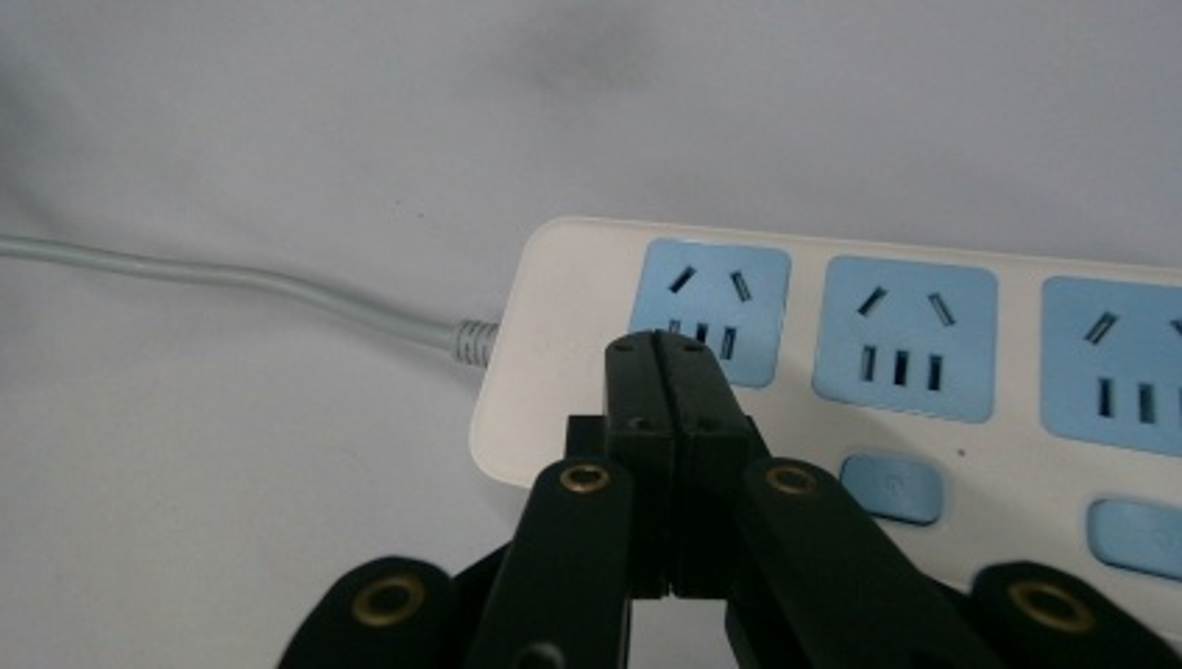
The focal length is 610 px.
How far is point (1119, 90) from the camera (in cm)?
16.2
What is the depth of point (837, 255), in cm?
13.7
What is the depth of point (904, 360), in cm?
12.5
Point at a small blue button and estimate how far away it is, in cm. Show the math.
Location: (1136, 528)
Edge pixels: (1131, 566), (1142, 503)
Apparent size = √((1142 − 1131)² + (566 − 503)²) = 64 px
Physical size ≈ 1.1 cm
Depth = focal length × physical size ÷ apparent size = 610 × 1.1 ÷ 64 = 10.5 cm
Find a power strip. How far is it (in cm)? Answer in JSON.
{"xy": [963, 374], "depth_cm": 12.1}
